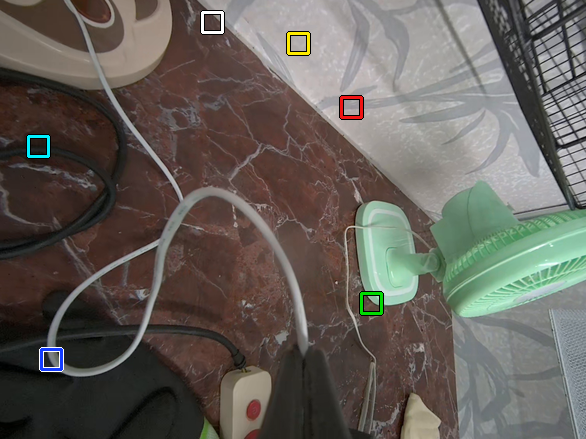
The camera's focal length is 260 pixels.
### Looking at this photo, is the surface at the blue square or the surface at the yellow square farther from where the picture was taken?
surface at the yellow square

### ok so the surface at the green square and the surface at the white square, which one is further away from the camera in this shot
surface at the green square

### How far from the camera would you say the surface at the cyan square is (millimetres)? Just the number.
213

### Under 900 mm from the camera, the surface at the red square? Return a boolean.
True

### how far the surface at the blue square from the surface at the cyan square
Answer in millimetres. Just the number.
152

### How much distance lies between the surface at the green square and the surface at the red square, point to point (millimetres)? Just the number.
355

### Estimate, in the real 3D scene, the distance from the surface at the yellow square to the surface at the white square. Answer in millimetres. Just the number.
133

